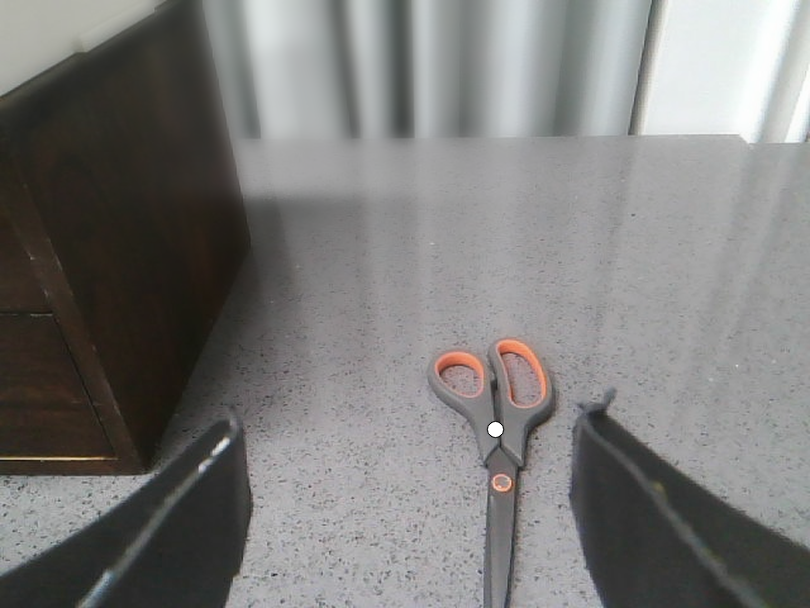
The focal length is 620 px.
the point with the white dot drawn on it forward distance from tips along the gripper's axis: 20.5 centimetres
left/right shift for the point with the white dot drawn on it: 5.1 centimetres to the right
